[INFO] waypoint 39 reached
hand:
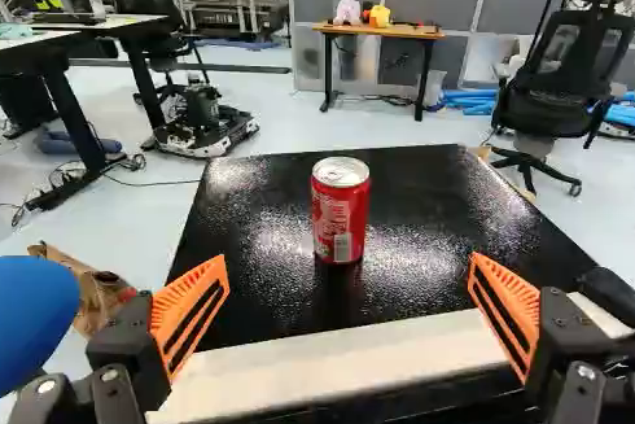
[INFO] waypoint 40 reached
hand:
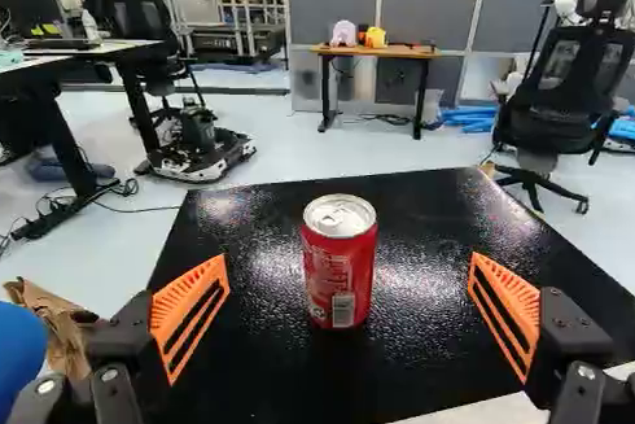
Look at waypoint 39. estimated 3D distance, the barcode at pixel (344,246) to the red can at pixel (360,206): 5.0 cm.
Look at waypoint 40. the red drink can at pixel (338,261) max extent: 11.4 cm.
